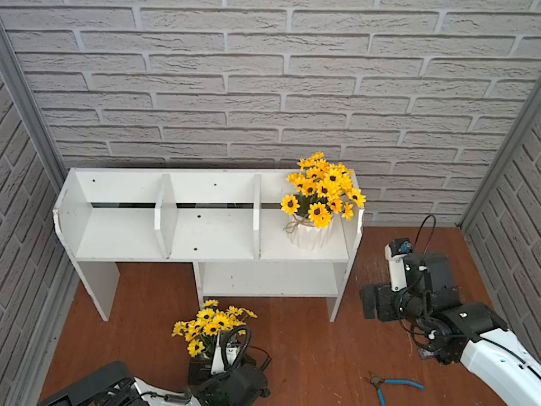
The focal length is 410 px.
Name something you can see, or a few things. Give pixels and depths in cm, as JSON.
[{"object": "blue handled pliers", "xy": [378, 383], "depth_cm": 91.7}]
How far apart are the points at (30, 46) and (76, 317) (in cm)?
63.2
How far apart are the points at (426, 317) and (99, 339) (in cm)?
75.2
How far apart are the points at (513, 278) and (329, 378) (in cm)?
56.4
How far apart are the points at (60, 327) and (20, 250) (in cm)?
21.2
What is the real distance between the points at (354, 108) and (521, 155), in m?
0.44
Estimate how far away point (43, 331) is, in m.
1.05
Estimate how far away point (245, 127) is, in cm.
103.7
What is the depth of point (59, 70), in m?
0.93
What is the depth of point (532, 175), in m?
0.98
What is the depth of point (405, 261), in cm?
63.5
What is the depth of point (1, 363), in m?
0.90
